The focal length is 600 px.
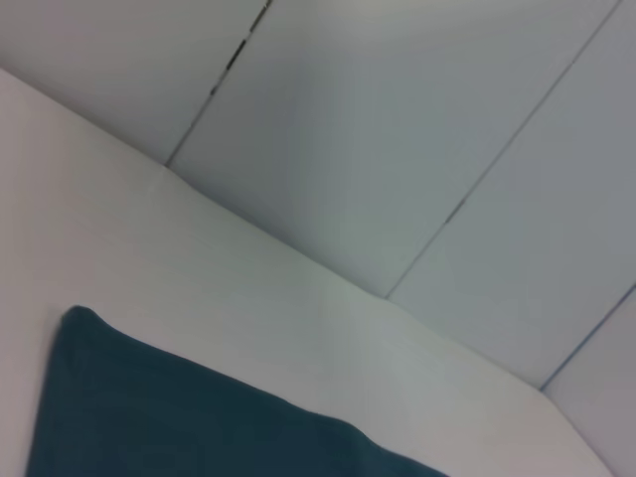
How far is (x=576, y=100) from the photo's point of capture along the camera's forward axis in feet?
2.955

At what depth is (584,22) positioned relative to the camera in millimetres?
847

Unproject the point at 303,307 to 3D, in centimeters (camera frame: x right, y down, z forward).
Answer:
(-0.9, 7.6, 70.9)

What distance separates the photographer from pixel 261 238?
0.834 m

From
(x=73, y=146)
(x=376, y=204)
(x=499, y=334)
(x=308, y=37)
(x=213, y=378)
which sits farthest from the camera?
(x=499, y=334)

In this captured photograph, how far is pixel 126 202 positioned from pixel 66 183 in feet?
0.230

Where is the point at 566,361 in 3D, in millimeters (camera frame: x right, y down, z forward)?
(467, 217, 1117)

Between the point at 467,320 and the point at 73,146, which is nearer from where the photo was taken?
the point at 73,146

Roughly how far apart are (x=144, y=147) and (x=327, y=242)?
294mm

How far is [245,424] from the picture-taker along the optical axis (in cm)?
43.2

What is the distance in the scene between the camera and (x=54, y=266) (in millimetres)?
451

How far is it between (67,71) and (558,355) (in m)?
0.929

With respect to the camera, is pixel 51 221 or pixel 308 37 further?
pixel 308 37

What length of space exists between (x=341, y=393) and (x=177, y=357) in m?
0.189

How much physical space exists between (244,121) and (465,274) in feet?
1.436

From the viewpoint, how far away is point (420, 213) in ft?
3.034

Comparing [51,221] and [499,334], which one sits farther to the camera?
[499,334]

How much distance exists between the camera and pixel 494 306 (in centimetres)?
102.6

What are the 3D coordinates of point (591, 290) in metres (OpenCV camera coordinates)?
(0.489, 0.083, 1.065)

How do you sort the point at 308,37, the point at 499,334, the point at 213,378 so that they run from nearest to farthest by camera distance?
the point at 213,378 → the point at 308,37 → the point at 499,334

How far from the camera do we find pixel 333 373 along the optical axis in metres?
0.605

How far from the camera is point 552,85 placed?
879mm

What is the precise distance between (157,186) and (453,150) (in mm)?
430
